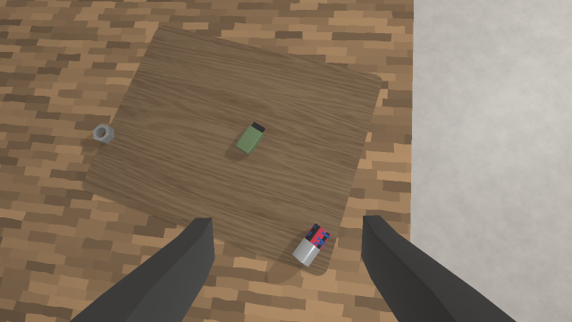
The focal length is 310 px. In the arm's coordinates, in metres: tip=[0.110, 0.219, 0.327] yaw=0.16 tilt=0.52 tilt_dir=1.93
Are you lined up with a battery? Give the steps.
Battery: at (311, 244)
Going straight down, the gripper lands at: (312, 242)
Gap right in the picture ≈ 0.000 m
Gap up in the picture ≈ -0.003 m
Picture right, in the arm's axes = (cos(yaw), sin(yaw)) = (cos(0.16), sin(0.16)) = (0.987, 0.159)
Picture up, in the arm's axes = (-sin(yaw), cos(yaw)) = (-0.159, 0.987)
Move = gap right * picture right + gap up * picture up = 0.000 * (0.987, 0.159) + (-0.003) * (-0.159, 0.987) = (0.000, -0.003) m
New position = tip + move = (0.110, 0.219) + (0.000, -0.003) = (0.110, 0.216) m
Distance to move = sqrt(0.000^2 + (-0.003)^2) = 0.003 m
Lined up (within 0.02 m)? 0.003 < 0.02, so yes
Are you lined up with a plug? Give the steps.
Plug: at (250, 138)
Going straight down, the gripper lands at: (312, 242)
Gap right in the picture ≈ -0.085 m
Gap up in the picture ≈ 0.149 m
Picture right, in the arm's axes = (cos(yaw), sin(yaw)) = (cos(0.16), sin(0.16)) = (0.987, 0.159)
Picture up, in the arm's axes = (-sin(yaw), cos(yaw)) = (-0.159, 0.987)
Move = gap right * picture right + gap up * picture up = -0.085 * (0.987, 0.159) + 0.149 * (-0.159, 0.987) = (-0.108, 0.134) m
New position = tip + move = (0.110, 0.219) + (-0.108, 0.134) = (0.002, 0.353) m
Distance to move = sqrt((-0.108)^2 + 0.134^2) = 0.172 m
Lined up (within 0.02 m)? 0.172 >= 0.02, so no
